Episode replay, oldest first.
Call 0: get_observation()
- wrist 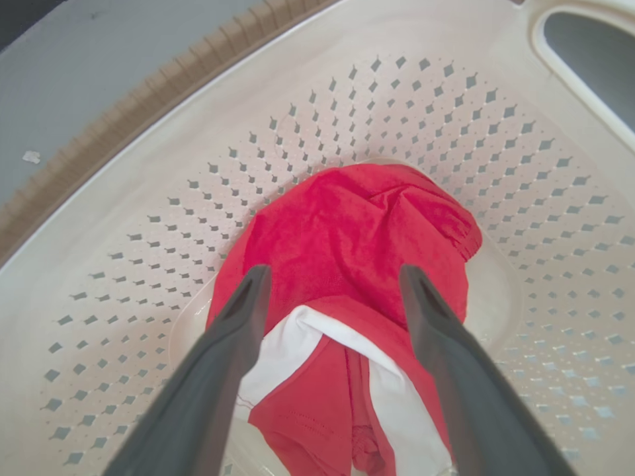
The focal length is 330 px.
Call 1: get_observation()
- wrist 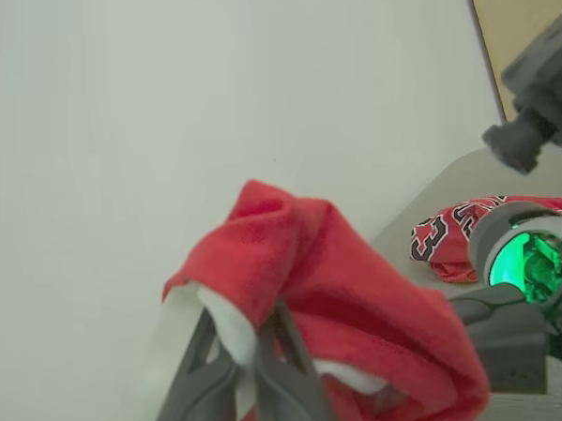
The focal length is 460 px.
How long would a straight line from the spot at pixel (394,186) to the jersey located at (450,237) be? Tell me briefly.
Best guess: 52.3 cm.

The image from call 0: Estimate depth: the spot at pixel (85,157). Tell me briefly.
Roughly 11.4 cm from the viewpoint.

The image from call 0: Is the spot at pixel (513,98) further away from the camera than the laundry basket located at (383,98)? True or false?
False.

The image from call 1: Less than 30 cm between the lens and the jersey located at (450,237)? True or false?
False.

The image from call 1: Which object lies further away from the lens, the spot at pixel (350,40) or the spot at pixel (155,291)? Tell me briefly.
The spot at pixel (350,40).

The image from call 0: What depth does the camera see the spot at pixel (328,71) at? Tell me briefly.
Estimated at 14.5 cm.

